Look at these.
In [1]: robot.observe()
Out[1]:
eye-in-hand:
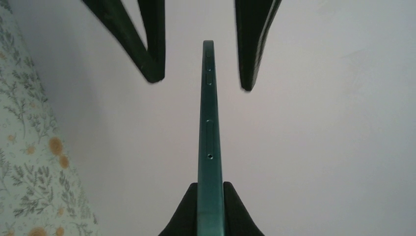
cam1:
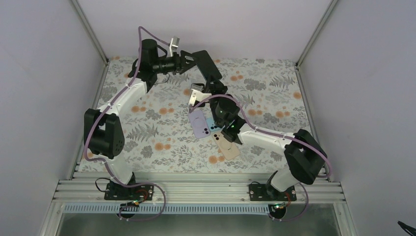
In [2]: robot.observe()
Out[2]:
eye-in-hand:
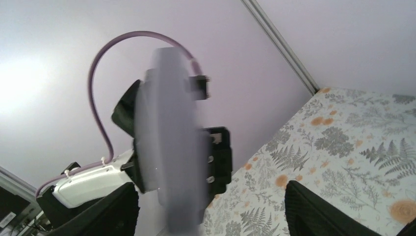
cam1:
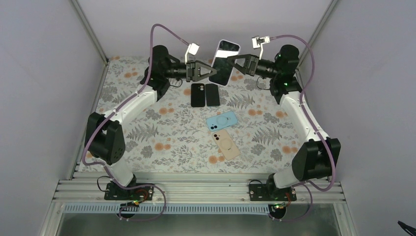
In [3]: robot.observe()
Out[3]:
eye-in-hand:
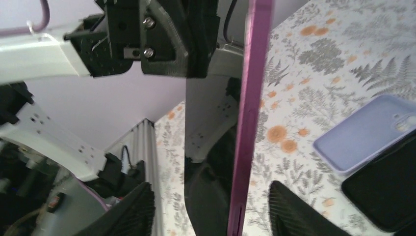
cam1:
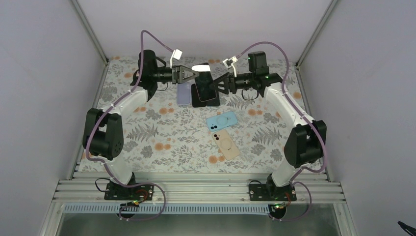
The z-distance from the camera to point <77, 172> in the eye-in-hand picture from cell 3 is 45 centimetres.
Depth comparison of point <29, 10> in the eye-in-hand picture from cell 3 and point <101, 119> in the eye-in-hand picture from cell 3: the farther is point <101, 119> in the eye-in-hand picture from cell 3.
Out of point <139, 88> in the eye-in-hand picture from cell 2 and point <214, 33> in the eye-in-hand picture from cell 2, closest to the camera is point <139, 88> in the eye-in-hand picture from cell 2.
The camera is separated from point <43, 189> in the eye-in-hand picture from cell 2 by 40 centimetres.
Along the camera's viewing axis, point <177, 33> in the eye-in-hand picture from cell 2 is 72 centimetres out.
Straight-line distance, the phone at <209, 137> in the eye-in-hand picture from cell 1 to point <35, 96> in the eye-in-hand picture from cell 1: 50 centimetres.
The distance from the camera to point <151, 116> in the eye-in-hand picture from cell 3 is 83 centimetres.
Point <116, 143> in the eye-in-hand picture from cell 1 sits 50 centimetres from the camera.
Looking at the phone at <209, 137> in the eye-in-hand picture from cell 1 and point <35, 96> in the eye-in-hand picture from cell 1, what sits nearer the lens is the phone at <209, 137> in the eye-in-hand picture from cell 1.
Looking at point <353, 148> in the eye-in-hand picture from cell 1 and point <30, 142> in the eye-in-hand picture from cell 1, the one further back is point <353, 148> in the eye-in-hand picture from cell 1.
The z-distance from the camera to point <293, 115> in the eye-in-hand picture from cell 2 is 88 centimetres.
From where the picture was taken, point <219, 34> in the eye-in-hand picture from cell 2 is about 75 centimetres away.
